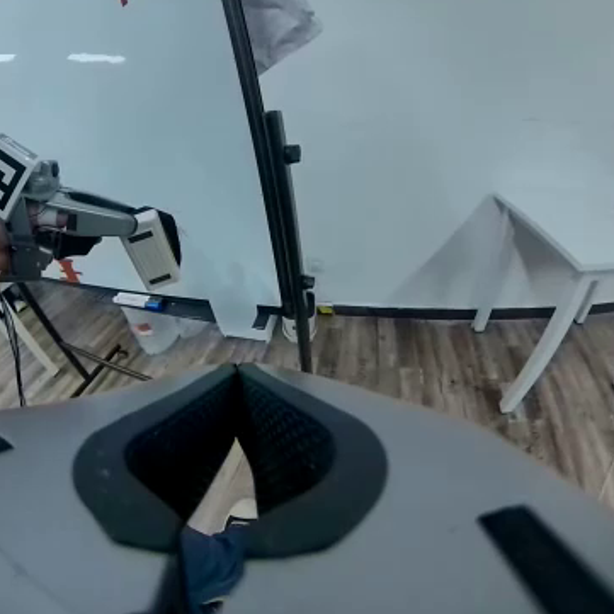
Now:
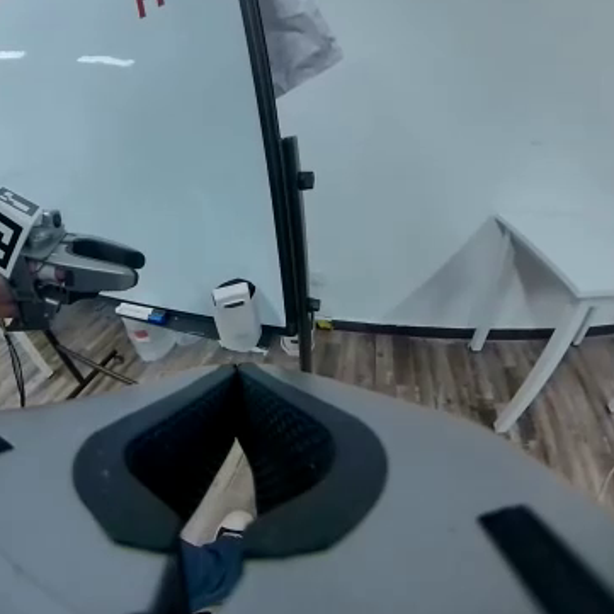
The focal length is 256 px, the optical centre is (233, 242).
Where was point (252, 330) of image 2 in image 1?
[248, 312]
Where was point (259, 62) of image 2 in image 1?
[239, 41]
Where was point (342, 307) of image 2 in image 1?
[343, 292]
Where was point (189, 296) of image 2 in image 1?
[185, 283]
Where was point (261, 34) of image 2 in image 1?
[239, 15]
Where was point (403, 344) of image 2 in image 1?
[406, 326]
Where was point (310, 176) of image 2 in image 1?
[296, 149]
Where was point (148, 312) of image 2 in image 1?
[145, 299]
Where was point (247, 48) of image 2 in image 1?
[227, 29]
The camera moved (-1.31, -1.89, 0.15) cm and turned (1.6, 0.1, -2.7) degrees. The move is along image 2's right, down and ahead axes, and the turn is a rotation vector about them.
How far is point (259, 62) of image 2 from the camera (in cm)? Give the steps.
Match in image 1: (239, 41)
Lens distortion: too large to triangulate
Depth ≈ 27.6 cm
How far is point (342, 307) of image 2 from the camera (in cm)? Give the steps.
Match in image 1: (343, 292)
Lens distortion: small
Corrected for the turn = (343, 292) rotated by (-1.6, -0.1, 2.7) degrees = (340, 305)
Shift in x = 340 - 342 = -2 px, too small to triangulate
Depth ≈ 139.7 cm
